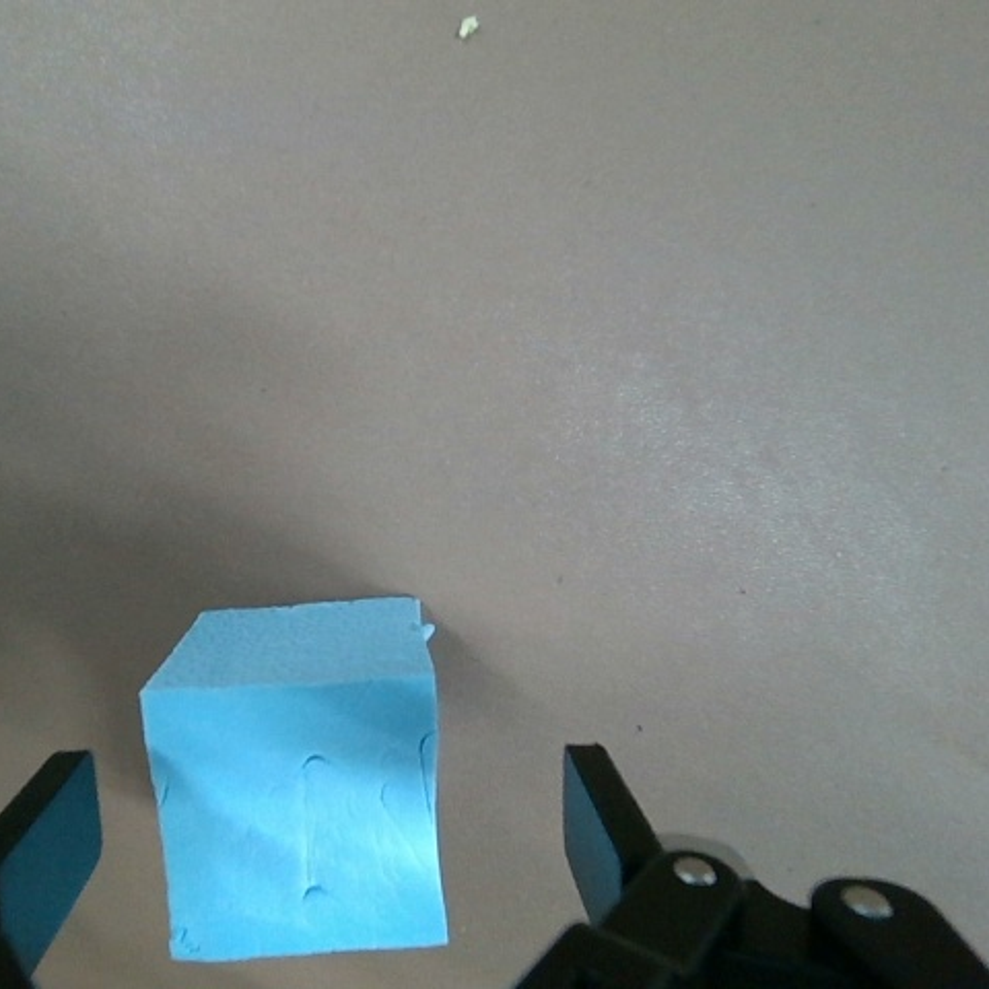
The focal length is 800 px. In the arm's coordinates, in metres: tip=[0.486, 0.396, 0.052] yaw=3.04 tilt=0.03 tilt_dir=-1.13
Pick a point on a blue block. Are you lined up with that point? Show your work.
Blue block: at (301, 779)
Where the gripper would land: (335, 787)
Gap right in the picture ≈ -0.004 m
Gap up in the picture ≈ 0.012 m
Picture right, in the arm's axes = (cos(yaw), sin(yaw)) = (cos(3.04), sin(3.04)) = (-0.995, 0.101)
Picture up, in the arm's axes = (-sin(yaw), cos(yaw)) = (-0.101, -0.995)
Move = gap right × picture right + gap up × picture up = -0.004 × (-0.995, 0.101) + 0.012 × (-0.101, -0.995) = (0.003, -0.012) m
Target = tip + move = (0.486, 0.396) + (0.003, -0.012) = (0.489, 0.384) m
Distance to move = √(0.003² + (-0.012)²) = 0.012 m
Lined up (within 0.02 m)? 0.012 < 0.02, so yes
